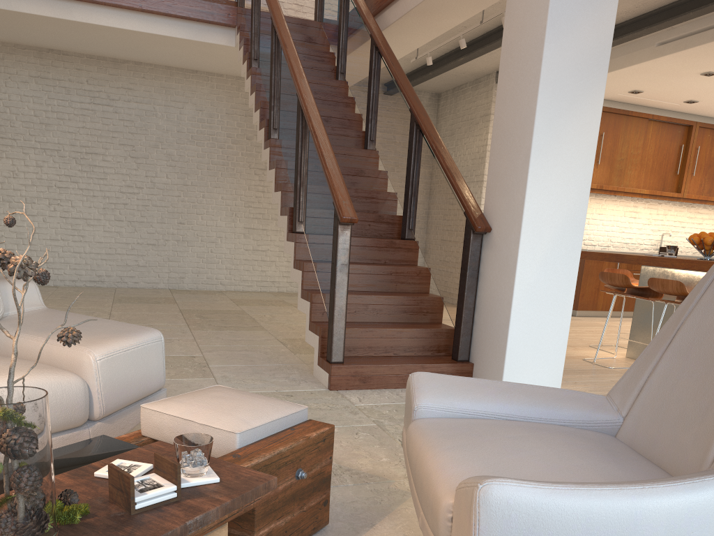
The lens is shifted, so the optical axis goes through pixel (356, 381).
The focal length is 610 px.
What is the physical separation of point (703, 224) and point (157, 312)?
8.28 m

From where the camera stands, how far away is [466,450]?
1.59 m

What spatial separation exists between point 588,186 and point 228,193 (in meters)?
5.99

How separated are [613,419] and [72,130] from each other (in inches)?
314

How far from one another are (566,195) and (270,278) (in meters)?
5.96

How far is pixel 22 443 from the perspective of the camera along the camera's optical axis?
1012 millimetres

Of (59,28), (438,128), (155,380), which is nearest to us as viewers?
(155,380)

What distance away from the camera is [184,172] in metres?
8.22

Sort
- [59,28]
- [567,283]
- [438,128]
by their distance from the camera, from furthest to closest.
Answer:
[438,128], [59,28], [567,283]

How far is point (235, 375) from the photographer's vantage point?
157 inches

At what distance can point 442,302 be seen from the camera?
14.5 ft

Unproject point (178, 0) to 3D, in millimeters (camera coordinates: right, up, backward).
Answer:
(-1882, 4005, -6395)

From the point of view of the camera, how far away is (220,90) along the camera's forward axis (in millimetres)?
8124

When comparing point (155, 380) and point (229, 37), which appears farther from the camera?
point (229, 37)

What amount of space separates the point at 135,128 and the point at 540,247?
20.8 feet

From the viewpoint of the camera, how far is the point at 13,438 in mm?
1002

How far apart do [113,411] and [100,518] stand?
1.24 m

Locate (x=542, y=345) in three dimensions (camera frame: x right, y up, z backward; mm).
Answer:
(1158, 222, -3790)

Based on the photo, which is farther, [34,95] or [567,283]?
[34,95]

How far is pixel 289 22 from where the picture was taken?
6.79 m

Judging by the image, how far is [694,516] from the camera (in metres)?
1.22

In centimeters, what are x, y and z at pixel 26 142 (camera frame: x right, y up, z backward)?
(-409, 296, -754)

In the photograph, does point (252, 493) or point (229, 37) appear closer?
point (252, 493)
